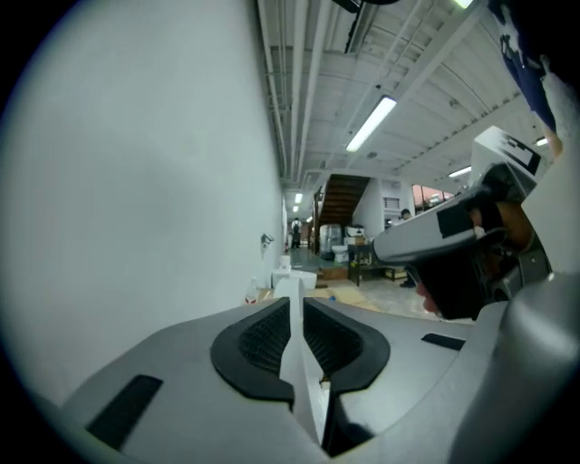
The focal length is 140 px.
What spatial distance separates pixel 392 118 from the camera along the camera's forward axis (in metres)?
1.491

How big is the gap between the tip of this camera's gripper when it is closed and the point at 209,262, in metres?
0.459

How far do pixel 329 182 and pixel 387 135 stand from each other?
6.480 feet

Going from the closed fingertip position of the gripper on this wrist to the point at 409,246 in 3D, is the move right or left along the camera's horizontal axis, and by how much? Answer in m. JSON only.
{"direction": "right", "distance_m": 0.073}

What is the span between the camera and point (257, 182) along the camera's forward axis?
1159 mm

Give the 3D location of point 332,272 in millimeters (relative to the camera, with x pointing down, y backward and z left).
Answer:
(952, -3075, -887)

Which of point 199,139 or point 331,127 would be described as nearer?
point 199,139

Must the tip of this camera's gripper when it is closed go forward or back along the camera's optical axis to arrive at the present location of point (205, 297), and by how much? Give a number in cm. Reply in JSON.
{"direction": "forward", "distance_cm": 28.1}

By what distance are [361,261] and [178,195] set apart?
342.9 cm

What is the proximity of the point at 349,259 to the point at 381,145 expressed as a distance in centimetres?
259.2

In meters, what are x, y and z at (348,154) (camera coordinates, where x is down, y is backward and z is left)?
(-1.709, -2.693, -1.201)

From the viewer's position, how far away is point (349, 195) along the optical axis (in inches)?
161.77

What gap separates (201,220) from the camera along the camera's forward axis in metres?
0.401

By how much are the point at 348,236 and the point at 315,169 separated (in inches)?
86.74

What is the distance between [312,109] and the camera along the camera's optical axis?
1.591m

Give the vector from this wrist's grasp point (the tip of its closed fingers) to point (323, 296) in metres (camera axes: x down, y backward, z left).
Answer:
(0.392, -0.765, -0.189)

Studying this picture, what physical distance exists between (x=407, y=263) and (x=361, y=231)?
14.339ft

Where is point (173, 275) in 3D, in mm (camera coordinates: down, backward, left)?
(110, -267, 298)

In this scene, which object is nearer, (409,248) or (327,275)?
(409,248)

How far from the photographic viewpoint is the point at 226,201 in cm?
57.8

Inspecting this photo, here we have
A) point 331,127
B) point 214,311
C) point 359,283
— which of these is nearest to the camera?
point 214,311

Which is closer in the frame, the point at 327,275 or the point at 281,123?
the point at 281,123

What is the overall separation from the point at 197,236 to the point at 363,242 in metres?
3.714

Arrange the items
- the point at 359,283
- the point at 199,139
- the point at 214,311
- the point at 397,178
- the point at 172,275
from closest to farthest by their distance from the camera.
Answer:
1. the point at 172,275
2. the point at 199,139
3. the point at 214,311
4. the point at 359,283
5. the point at 397,178

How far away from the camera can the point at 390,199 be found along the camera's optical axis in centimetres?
373.2

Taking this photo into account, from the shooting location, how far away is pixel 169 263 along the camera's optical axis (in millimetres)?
257

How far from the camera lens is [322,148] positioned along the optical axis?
2.535 metres
